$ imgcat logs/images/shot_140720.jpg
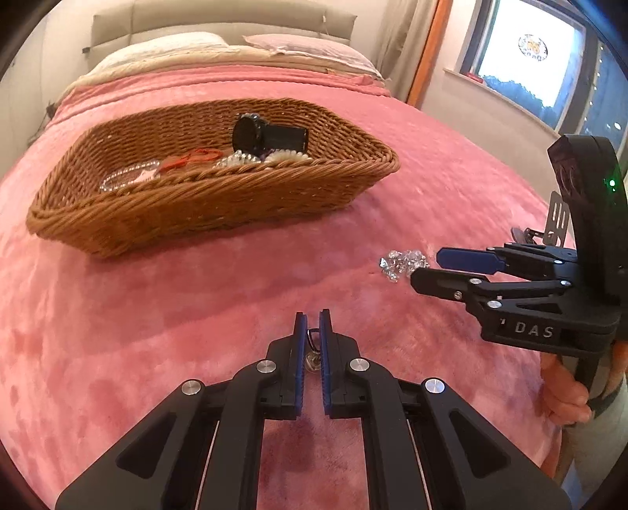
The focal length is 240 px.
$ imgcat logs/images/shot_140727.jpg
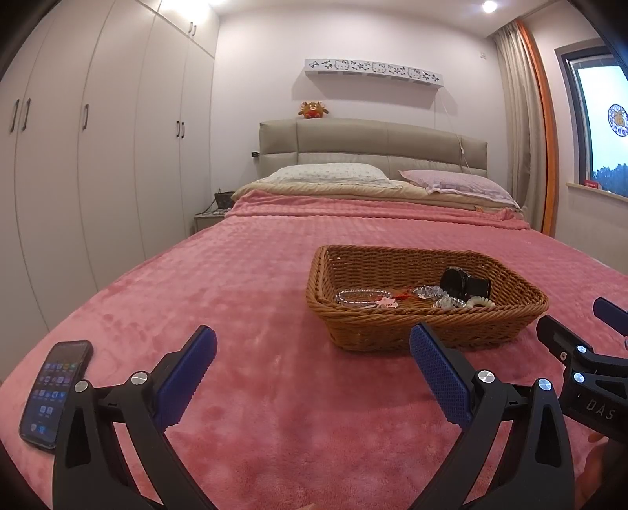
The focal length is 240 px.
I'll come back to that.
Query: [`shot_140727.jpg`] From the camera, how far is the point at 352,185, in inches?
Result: 46 in.
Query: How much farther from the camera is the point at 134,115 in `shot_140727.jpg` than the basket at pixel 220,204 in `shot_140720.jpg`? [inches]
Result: 28 in.
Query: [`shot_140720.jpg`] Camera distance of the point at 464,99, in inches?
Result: 48 in.
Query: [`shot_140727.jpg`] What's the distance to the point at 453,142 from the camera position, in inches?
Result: 60 in.
